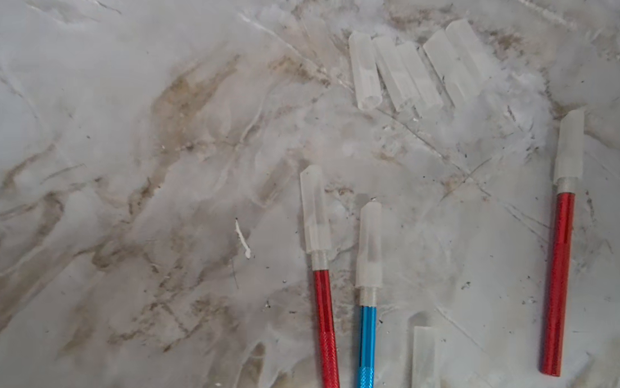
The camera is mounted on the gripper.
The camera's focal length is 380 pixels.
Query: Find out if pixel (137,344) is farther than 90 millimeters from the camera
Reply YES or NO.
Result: YES
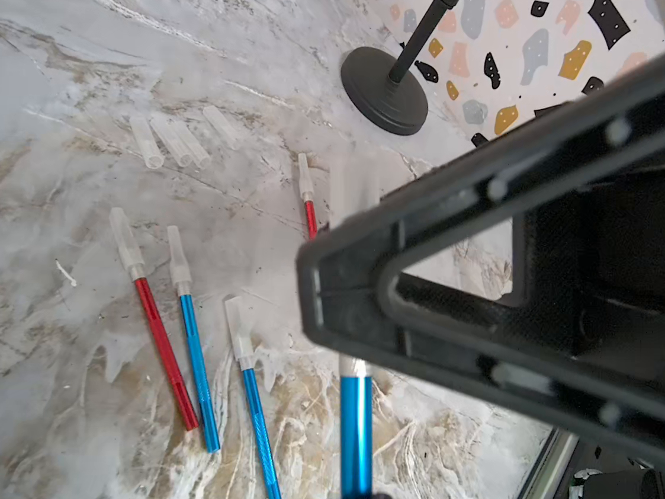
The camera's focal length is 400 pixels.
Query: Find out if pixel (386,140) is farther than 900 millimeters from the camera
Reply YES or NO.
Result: NO
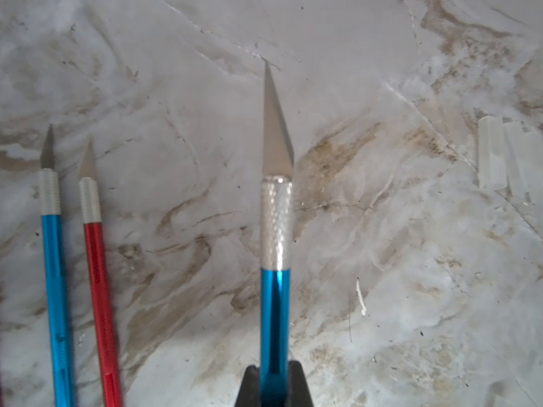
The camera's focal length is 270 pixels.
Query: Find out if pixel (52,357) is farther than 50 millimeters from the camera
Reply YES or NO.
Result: YES
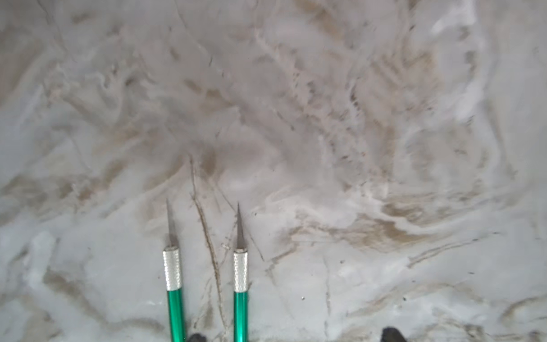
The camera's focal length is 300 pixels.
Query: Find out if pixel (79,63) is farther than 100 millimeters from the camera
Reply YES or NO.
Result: YES
